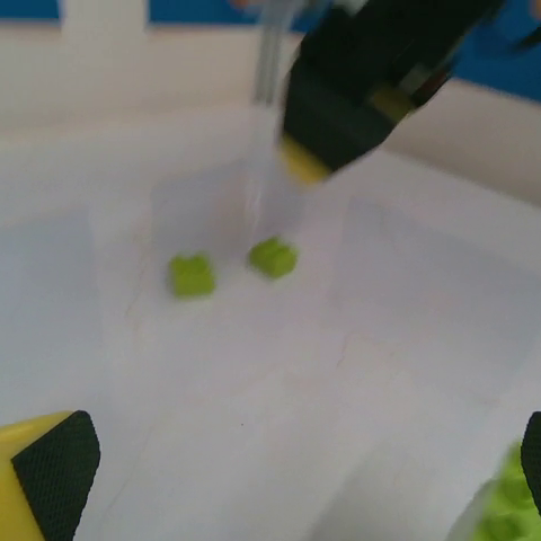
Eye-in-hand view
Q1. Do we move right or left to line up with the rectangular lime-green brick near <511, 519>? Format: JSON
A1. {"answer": "right"}

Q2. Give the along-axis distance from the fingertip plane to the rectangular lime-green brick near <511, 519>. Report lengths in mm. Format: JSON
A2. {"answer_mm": 18}

